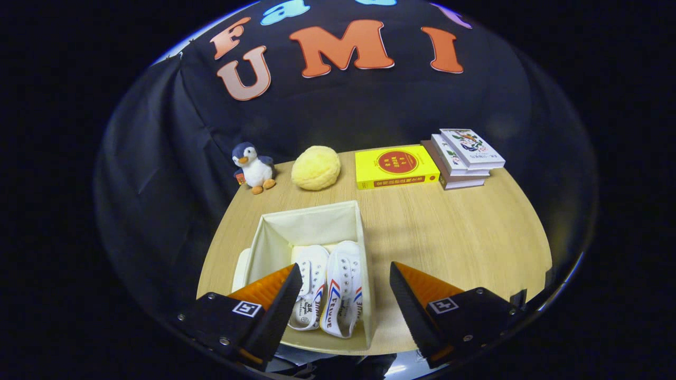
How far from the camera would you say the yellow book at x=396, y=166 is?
~0.530 m.
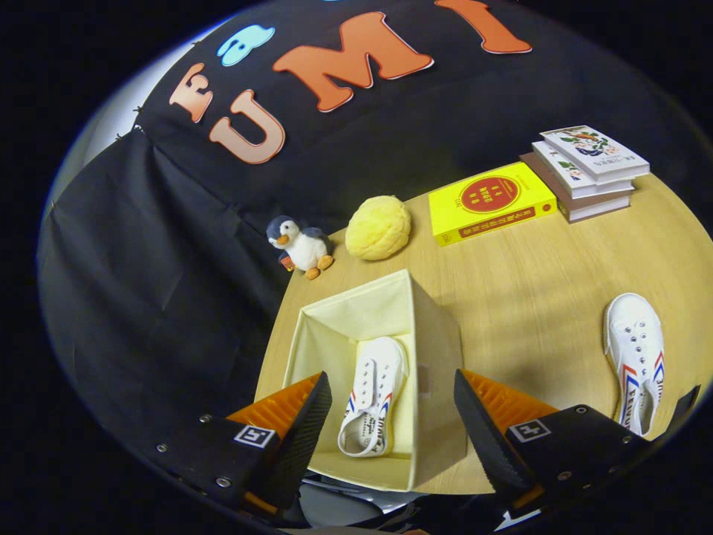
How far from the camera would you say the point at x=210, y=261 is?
~0.996 m.
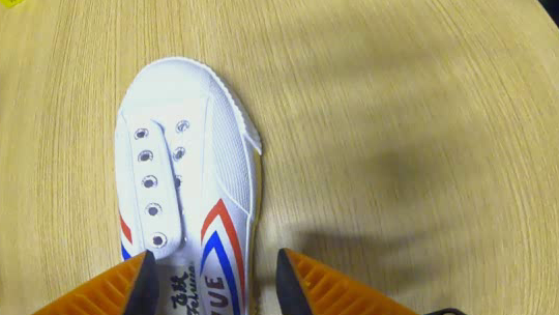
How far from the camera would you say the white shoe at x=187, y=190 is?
~0.187 m.
